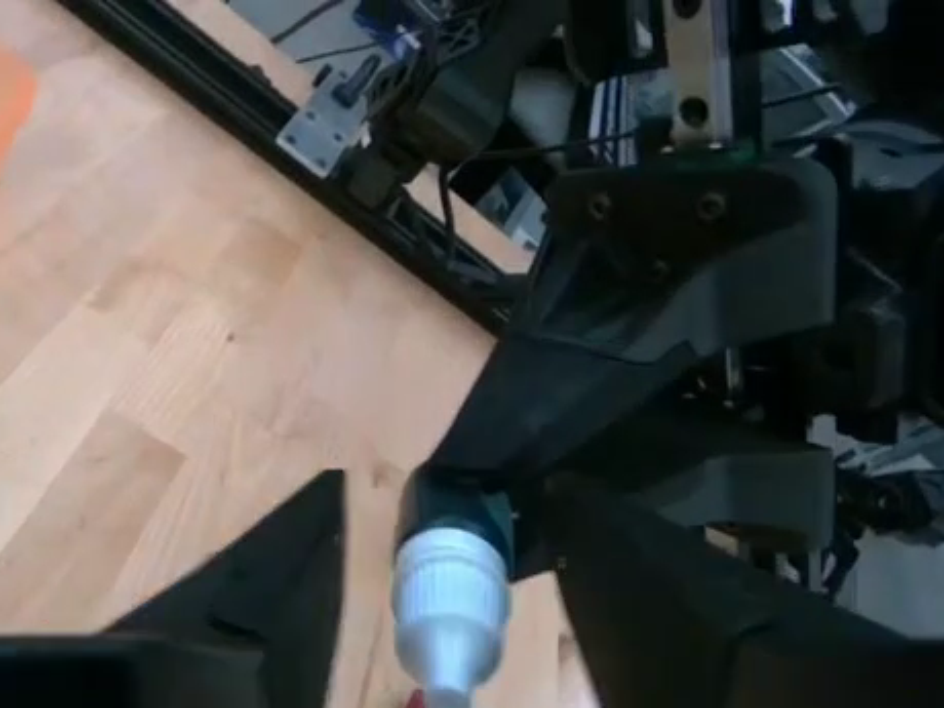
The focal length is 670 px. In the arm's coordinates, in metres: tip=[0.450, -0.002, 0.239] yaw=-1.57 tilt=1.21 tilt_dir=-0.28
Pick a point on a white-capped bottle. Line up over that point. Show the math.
White-capped bottle: at (450, 598)
Spot straight below the gripper: (444, 492)
Offset right in the image: about -0.005 m
Offset up in the image: about -0.021 m
Image right, in the arm's axes = (cos(yaw), sin(yaw)) = (cos(-1.57), sin(-1.57)) = (0.001, -1.000)
Image up, in the arm's axes = (-sin(yaw), cos(yaw)) = (1.000, 0.001)
Move = offset right * image right + offset up * image up = -0.005 * (0.001, -1.000) + (-0.021) * (1.000, 0.001) = (-0.021, 0.005) m
Target = tip + move = (0.450, -0.002) + (-0.021, 0.005) = (0.429, 0.003) m
Length of the move = sqrt((-0.021)^2 + 0.005^2) = 0.022 m
Lined up to begin with (within 0.02 m)? 0.022 >= 0.02, so no
